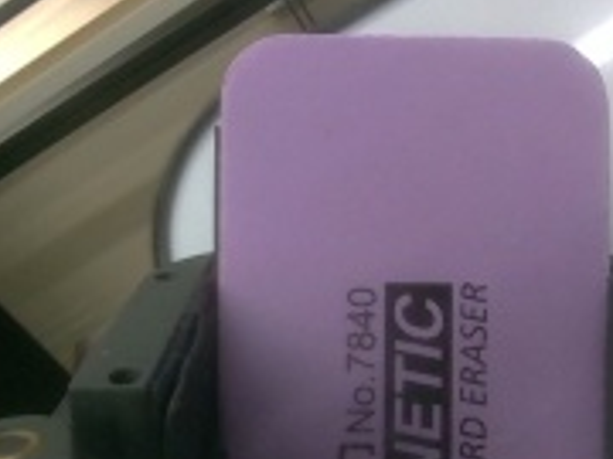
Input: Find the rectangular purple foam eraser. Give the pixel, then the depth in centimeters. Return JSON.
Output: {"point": [413, 351], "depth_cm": 8.5}
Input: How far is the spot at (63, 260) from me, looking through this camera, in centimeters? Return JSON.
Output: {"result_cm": 146.1}
